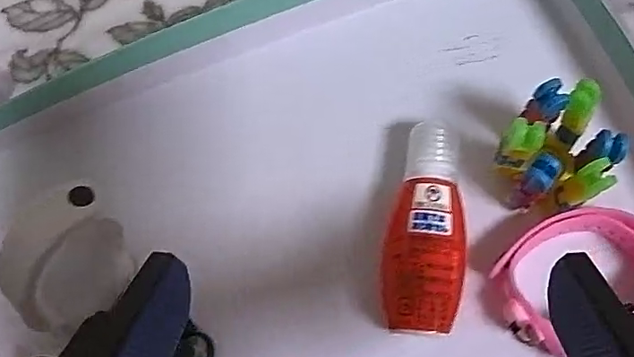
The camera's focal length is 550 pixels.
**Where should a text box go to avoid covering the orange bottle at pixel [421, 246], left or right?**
left

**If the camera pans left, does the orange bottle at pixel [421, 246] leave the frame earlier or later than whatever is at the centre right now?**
earlier

